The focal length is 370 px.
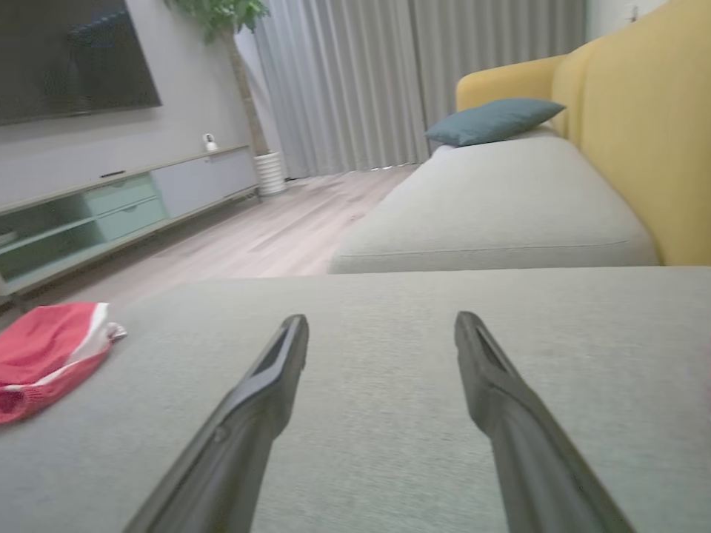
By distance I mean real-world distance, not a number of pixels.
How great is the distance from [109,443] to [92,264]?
8.619 ft

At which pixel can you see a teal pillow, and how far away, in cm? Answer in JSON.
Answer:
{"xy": [495, 122], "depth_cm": 154.6}

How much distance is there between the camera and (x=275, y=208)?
3.006 meters

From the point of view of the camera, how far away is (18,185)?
6.727 feet

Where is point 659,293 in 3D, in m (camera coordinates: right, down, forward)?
(0.265, 0.023, 0.299)

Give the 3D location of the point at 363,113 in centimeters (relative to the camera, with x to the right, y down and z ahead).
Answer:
(8.2, -153.5, 380.8)

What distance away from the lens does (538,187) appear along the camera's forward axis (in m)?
0.740

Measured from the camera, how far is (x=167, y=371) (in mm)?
348

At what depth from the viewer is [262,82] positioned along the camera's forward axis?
4.036m

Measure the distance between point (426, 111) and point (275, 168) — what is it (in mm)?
1545

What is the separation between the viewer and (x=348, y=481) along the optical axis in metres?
0.198

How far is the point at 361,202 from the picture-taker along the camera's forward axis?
2.611m

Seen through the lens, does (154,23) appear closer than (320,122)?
Yes

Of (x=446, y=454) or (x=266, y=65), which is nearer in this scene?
(x=446, y=454)

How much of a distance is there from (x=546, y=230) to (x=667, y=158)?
0.668ft

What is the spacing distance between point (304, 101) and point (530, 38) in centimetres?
219.6

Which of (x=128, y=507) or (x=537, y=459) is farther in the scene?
(x=128, y=507)

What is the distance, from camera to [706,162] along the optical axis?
1.402 feet
